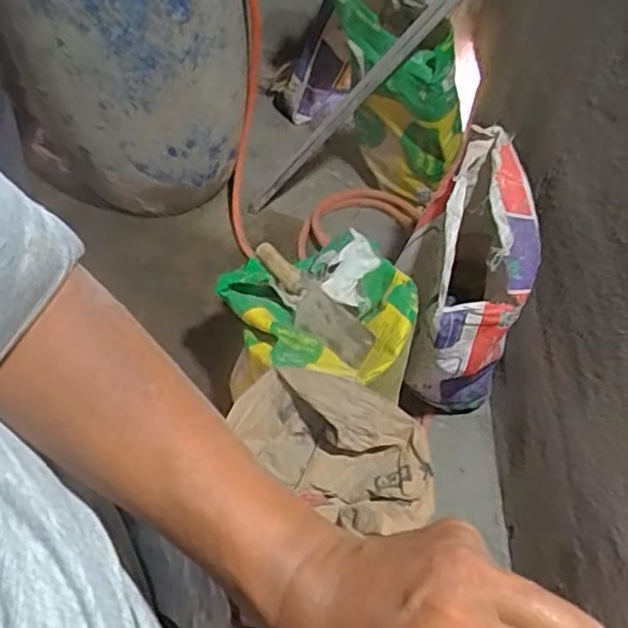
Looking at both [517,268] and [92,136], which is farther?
[92,136]

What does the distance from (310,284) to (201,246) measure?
0.513 m

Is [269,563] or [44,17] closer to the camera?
[269,563]

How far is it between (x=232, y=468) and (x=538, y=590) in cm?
14.2

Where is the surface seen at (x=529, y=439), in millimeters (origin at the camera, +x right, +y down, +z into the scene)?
(381, 222, 1176)

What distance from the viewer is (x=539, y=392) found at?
1.126 meters

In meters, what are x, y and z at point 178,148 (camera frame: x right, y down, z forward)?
(-0.277, -0.338, 1.362)

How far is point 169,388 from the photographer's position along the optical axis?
1.102 ft

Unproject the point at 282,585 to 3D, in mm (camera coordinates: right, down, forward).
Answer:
(-14, 118, 289)

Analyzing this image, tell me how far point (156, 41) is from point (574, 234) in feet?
2.529

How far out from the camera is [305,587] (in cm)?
28.5

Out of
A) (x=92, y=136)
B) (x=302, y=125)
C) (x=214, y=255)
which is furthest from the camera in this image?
(x=302, y=125)

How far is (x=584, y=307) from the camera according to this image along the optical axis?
981 mm

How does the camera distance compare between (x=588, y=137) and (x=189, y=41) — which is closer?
(x=588, y=137)

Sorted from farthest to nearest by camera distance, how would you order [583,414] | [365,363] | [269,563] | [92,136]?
[92,136] > [365,363] > [583,414] > [269,563]

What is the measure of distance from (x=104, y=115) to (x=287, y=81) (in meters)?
0.591

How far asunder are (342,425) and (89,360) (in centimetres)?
61.7

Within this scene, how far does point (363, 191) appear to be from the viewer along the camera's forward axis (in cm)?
166.5

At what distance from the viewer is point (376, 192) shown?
5.385ft

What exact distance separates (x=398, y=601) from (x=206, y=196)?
1.380 meters

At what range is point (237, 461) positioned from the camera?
0.318 metres

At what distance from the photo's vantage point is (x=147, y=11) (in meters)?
1.108

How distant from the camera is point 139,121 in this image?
1289 millimetres
